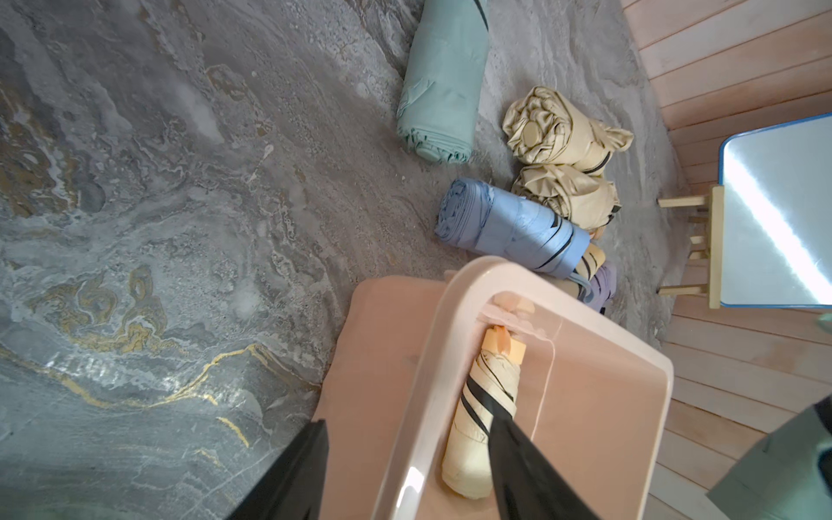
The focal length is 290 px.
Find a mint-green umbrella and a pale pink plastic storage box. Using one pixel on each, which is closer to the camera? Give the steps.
Mint-green umbrella: pixel (449, 49), depth ~ 22.2 cm
Pale pink plastic storage box: pixel (596, 381), depth ~ 29.7 cm
Comparison: 22.2 < 29.7
Closer to the camera: mint-green umbrella
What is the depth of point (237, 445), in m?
0.204
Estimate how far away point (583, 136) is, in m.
0.286
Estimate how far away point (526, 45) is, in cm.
32.1
